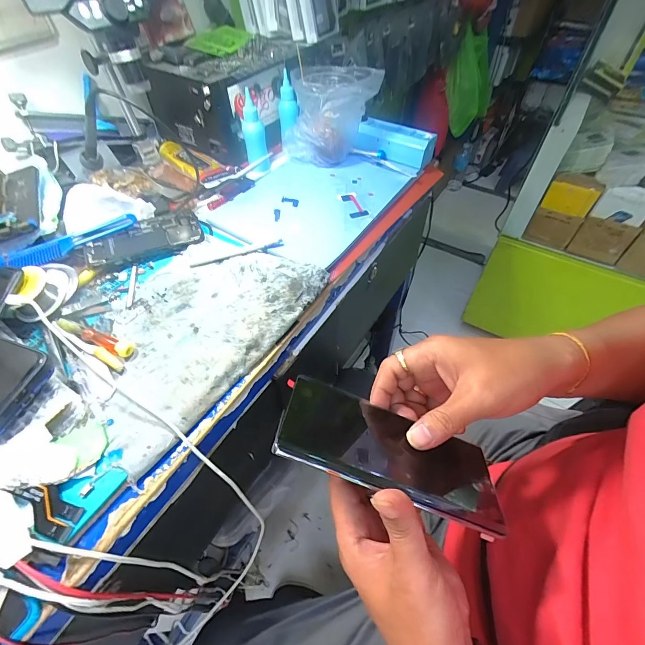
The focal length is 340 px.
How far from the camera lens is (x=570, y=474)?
0.962 feet

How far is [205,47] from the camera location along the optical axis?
1.876 ft

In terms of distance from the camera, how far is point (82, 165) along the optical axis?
0.514 m

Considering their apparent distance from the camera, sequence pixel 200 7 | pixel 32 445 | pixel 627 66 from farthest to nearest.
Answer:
pixel 627 66
pixel 200 7
pixel 32 445

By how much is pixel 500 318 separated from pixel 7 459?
4.341 feet

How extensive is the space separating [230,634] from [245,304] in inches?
15.99

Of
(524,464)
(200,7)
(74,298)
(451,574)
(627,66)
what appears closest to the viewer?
(451,574)

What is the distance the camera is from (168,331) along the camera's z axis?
382 millimetres

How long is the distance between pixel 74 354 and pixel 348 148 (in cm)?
50.7

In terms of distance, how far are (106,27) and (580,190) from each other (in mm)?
1017

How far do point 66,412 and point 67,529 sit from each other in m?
0.100

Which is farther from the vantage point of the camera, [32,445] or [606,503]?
[32,445]

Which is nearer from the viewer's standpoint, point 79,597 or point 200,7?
point 79,597

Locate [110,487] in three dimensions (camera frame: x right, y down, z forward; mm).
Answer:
(-176, 137, 283)

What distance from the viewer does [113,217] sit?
18.59 inches

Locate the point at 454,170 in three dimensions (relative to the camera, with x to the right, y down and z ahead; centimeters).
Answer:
(76.8, -88.7, 198.5)

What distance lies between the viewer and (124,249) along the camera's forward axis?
1.479ft

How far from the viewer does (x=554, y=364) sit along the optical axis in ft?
0.838

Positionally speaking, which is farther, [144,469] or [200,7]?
[200,7]

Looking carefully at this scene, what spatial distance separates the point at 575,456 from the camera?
30.9 cm

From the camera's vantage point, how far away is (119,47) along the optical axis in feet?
1.529

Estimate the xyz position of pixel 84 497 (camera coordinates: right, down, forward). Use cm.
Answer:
(-19.4, 14.2, 27.7)

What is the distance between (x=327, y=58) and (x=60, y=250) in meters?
0.759
